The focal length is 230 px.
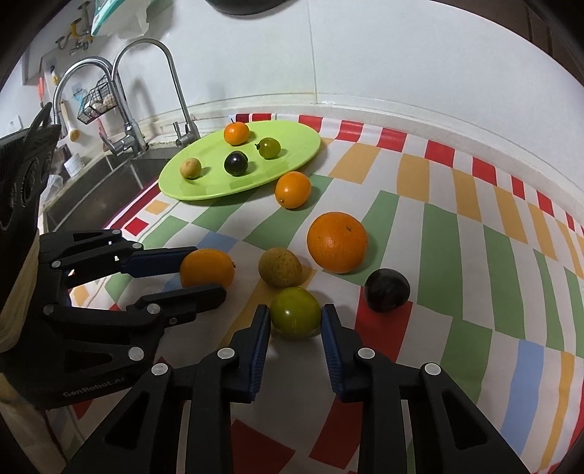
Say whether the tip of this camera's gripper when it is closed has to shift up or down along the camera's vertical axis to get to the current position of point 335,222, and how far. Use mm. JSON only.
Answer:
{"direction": "up", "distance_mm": 54}

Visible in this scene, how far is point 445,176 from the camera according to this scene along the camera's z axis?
0.724ft

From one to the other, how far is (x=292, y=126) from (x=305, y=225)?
0.204m

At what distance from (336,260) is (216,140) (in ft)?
0.976

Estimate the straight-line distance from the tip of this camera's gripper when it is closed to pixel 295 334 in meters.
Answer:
0.018

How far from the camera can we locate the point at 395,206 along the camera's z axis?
19.2cm

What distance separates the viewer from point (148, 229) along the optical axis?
0.209m

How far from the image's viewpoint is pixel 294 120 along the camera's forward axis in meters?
0.328

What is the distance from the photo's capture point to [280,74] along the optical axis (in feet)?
0.960

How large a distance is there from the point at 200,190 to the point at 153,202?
8.9 cm

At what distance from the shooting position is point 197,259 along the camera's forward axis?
0.131 meters

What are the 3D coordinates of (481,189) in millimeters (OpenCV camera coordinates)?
(233, -77, 203)

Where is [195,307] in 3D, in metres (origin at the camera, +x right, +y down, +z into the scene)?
(-0.054, 0.031, 0.110)

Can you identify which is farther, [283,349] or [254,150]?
[254,150]

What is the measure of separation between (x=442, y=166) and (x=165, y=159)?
0.504 m

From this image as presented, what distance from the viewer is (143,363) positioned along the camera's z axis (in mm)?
67

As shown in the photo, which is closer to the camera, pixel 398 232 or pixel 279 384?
pixel 279 384

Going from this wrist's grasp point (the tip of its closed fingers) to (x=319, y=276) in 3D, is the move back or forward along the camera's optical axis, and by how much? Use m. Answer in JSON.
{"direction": "forward", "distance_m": 0.022}

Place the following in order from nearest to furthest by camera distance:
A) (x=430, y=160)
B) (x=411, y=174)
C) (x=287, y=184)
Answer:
(x=287, y=184), (x=411, y=174), (x=430, y=160)

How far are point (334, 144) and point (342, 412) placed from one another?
0.303 meters

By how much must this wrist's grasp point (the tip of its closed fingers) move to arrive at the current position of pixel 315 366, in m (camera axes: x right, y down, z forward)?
(0.010, 0.028, -0.016)

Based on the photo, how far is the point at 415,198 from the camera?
0.197 meters

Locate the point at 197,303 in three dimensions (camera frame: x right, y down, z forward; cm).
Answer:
(-5.6, 3.0, 11.8)

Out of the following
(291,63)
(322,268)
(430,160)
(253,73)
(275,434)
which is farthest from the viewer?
(253,73)

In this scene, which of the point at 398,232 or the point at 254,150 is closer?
the point at 398,232

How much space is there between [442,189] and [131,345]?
0.290 metres

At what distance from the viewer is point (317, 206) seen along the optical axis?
0.199 metres
